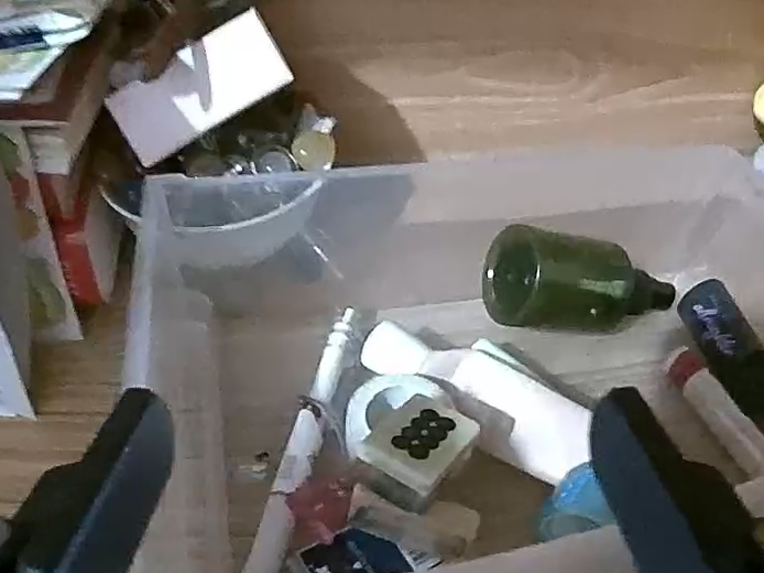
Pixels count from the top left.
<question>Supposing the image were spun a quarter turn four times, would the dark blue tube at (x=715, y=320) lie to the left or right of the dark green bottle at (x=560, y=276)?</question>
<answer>right</answer>
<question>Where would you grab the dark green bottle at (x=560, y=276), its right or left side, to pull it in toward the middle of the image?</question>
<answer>left</answer>
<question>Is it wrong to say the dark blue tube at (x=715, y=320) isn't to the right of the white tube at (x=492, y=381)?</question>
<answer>yes</answer>
